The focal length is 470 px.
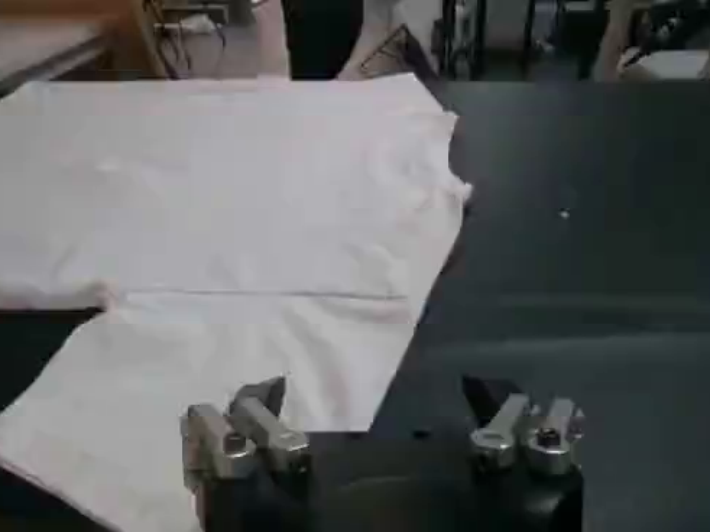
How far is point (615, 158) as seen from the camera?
1.526ft

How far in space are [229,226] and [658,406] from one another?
1.021ft

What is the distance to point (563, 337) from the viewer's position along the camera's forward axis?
0.278 m

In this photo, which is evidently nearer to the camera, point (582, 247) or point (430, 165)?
point (582, 247)

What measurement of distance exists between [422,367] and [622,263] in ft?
0.581

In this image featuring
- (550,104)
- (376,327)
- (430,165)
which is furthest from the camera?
(550,104)

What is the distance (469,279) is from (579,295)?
7.1 centimetres

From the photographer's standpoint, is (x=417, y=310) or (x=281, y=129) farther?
(x=281, y=129)

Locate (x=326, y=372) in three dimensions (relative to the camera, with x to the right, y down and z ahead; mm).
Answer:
(-16, 57, 252)

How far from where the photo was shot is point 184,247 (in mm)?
358

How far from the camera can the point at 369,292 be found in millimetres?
304

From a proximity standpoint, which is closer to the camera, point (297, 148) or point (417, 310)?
point (417, 310)

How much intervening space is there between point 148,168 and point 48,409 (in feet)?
0.957

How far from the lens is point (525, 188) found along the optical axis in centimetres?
42.1

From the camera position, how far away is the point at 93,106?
24.64 inches

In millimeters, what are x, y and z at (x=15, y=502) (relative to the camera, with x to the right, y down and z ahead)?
(-152, 106, 206)

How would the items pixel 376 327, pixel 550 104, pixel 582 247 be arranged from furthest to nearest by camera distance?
pixel 550 104
pixel 582 247
pixel 376 327

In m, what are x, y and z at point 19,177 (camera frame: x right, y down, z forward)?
(-0.338, -0.089, 0.469)

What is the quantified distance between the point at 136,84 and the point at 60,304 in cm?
49.1

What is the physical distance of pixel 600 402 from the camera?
241mm

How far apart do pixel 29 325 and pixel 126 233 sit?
0.105 m

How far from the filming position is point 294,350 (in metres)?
0.266

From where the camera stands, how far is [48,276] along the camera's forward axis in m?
0.334
